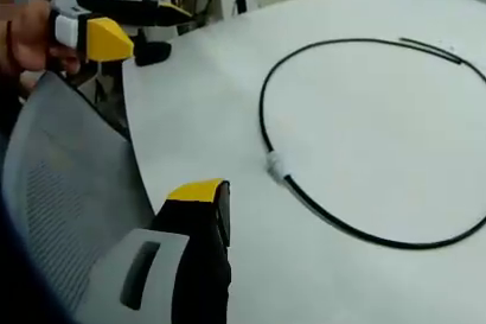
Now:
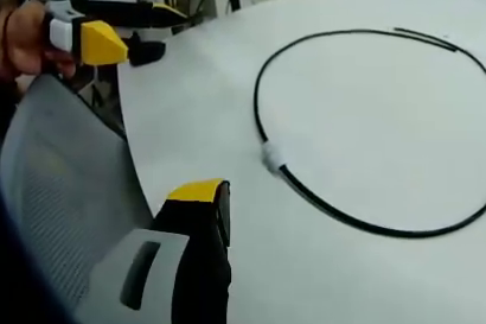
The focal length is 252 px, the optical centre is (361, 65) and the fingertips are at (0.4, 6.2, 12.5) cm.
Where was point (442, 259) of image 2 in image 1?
[442, 270]
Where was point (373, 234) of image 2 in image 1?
[375, 245]
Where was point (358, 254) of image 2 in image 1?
[359, 264]
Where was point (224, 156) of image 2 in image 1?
[229, 161]
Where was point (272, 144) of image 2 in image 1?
[277, 153]
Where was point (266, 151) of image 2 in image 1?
[271, 160]
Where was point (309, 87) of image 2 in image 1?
[315, 95]
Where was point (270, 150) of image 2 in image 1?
[275, 159]
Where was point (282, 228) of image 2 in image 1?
[285, 236]
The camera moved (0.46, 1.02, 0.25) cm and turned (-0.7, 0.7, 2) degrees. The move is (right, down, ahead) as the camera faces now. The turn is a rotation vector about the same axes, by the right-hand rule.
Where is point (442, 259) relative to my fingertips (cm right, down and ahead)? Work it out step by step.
Same point in image 1: (442, 270)
Lens distortion: too large to triangulate
Depth by eye: about 16.2 cm
Right of the camera: about 7.0 cm
Down from the camera: about 16.7 cm
Offset = (right, down, depth) - fingertips = (7.0, 16.7, 16.2) - (0.4, 6.2, 12.5) = (6.6, 10.5, 3.7) cm
Would the fingertips close on that exact spot? no
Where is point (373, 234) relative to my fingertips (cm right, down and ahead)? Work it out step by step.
Same point in image 1: (375, 245)
Lens distortion: too large to triangulate
Depth by eye: about 18.6 cm
Right of the camera: about 1.1 cm
Down from the camera: about 14.8 cm
Offset = (right, down, depth) - fingertips = (1.1, 14.8, 18.6) - (0.4, 6.2, 12.5) = (0.7, 8.6, 6.1) cm
Would the fingertips close on that exact spot? no
